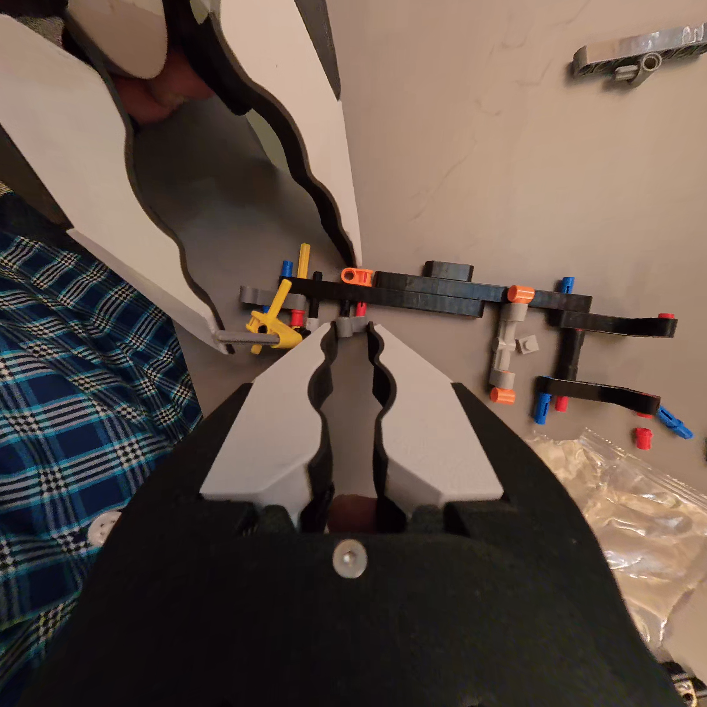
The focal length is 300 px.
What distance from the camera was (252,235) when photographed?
156 mm

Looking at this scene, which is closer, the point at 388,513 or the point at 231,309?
the point at 388,513

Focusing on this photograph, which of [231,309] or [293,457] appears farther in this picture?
[231,309]

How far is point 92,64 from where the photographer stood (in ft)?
0.244

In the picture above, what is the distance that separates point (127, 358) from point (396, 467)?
0.574 feet

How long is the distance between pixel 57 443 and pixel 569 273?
22.0cm

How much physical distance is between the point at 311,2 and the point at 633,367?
7.73 inches

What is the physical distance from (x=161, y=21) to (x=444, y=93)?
116 mm

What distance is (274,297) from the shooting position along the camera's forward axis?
15.3cm

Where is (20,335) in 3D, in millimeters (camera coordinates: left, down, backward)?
(131, -7, -117)

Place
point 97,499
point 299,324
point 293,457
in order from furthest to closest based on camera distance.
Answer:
point 299,324 > point 97,499 > point 293,457

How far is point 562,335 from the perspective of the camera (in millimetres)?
148

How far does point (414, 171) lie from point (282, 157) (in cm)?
6.5

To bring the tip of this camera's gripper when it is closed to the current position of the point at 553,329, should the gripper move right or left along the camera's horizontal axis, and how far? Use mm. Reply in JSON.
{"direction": "right", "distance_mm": 99}

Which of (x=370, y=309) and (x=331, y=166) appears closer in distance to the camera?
(x=331, y=166)

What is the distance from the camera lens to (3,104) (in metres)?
0.067

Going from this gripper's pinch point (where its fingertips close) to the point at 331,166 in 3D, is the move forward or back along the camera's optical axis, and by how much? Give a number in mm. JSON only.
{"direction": "back", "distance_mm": 41}

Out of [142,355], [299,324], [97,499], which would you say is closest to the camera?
[97,499]

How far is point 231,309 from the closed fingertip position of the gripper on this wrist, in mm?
68

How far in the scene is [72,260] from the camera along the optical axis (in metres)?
0.175

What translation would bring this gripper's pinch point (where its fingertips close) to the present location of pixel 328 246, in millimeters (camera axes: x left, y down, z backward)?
(14, -40, -1)

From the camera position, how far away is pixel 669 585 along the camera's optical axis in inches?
6.04

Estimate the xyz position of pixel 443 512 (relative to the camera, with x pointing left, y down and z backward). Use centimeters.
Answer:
(-1.9, 3.4, -6.3)

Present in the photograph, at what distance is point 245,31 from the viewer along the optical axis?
83 mm

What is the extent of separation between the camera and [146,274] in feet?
0.314

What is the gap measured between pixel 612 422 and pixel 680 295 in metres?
0.068

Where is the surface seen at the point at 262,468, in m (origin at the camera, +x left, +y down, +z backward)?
(0.021, 0.026, -0.068)
